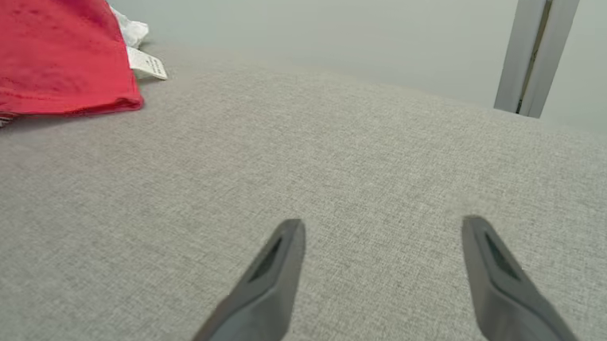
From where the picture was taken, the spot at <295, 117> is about 12.0 inches away.
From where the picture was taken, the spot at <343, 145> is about 10.3 inches away.
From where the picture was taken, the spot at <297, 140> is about 10.8 inches away.
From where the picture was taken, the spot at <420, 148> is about 10.1 inches away.
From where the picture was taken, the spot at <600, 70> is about 19.5 inches away.
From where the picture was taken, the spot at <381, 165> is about 9.5 inches away.
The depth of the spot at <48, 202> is 9.4 inches.
